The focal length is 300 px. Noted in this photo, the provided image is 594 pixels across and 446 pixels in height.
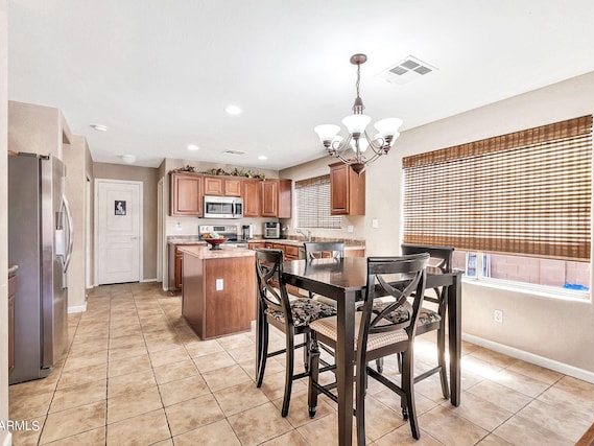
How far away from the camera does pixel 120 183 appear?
20.0 ft

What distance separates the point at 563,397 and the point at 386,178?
2811mm

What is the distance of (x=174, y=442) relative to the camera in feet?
5.62

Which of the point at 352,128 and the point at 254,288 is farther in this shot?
the point at 254,288

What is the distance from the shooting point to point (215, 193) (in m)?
5.81

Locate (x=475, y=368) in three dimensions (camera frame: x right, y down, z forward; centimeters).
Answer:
(155, 126, 261)

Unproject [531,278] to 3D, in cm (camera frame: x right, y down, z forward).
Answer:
(223, 53, 286)

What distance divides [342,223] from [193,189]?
2.79 m

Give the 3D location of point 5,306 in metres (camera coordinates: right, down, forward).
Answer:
(-1.56, 0.45, 1.63)

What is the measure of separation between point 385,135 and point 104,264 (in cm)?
596

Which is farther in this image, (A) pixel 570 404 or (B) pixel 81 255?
(B) pixel 81 255

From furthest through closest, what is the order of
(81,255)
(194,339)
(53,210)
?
(81,255) > (194,339) > (53,210)

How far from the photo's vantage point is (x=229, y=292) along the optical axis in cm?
336

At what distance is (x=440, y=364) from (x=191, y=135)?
3917mm

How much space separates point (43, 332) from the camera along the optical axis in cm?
241

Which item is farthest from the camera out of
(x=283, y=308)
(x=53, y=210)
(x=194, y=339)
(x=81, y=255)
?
(x=81, y=255)

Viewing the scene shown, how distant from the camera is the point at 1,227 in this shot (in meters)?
1.57

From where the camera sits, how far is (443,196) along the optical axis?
3483 mm

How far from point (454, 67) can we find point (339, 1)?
120cm

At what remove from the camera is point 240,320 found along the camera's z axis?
344 cm

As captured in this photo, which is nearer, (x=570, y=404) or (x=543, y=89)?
(x=570, y=404)

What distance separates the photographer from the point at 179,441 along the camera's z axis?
1723 millimetres

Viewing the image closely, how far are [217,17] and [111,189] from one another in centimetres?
535
